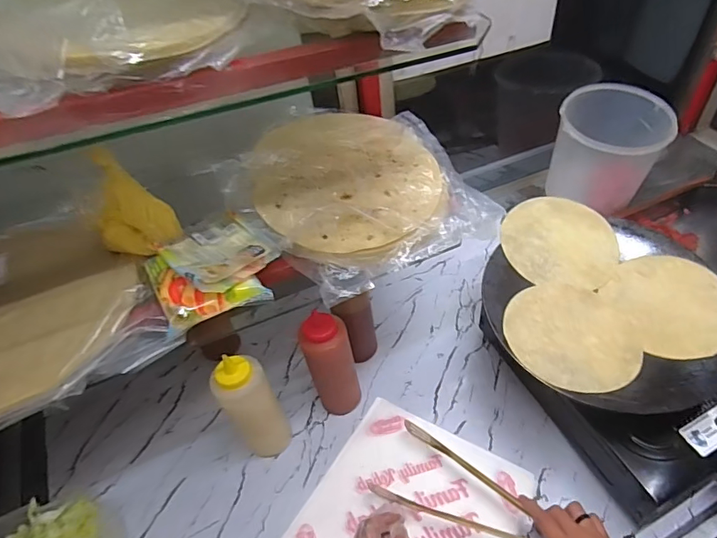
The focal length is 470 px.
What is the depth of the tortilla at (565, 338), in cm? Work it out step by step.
Edge pixels: (504, 338), (639, 338)
True size ~ 17.9 cm
Size in the image = 639 - 504 = 135 px
Depth = focal length * true size / size in the image = 470 * 17.9 / 135 = 62.3 cm
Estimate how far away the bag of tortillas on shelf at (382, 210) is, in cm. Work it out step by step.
Edge pixels: (230, 183), (502, 215)
True size ~ 34.3 cm
Size in the image = sqrt((502 - 230)**2 + (215 - 183)**2) = 274 px
Depth = focal length * true size / size in the image = 470 * 34.3 / 274 = 58.8 cm
